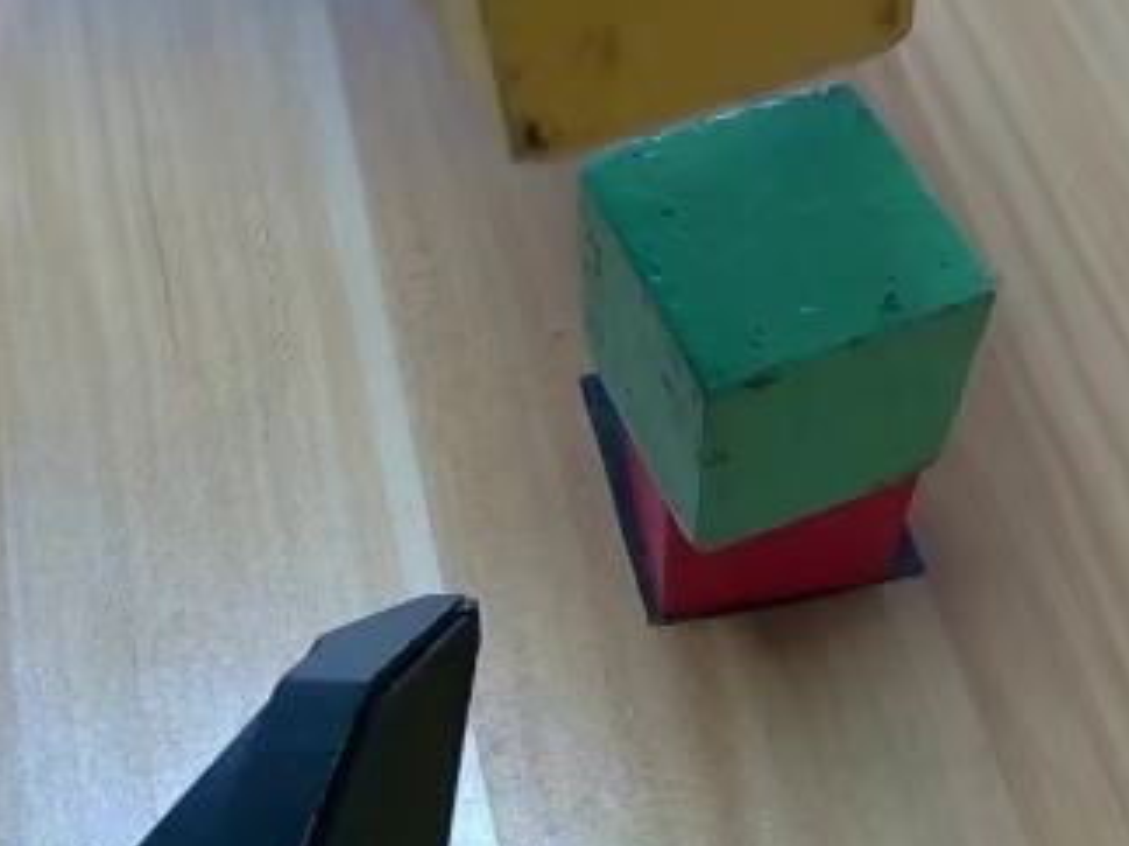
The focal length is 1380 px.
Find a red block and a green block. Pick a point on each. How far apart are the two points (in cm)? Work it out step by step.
Red block: at (837, 547), depth ≈ 22.3 cm
Green block: at (784, 288), depth ≈ 16.7 cm
Offset in the image plane ≈ 3.2 cm
Depth offset = 22.3 - 16.7 = 5.6 cm
Distance = √(offset in the image plane² + depth offset²) = √(3.2² + 5.6²) = 6.4 cm
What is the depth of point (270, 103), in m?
0.282
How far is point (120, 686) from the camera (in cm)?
21.9
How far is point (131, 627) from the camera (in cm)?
22.4
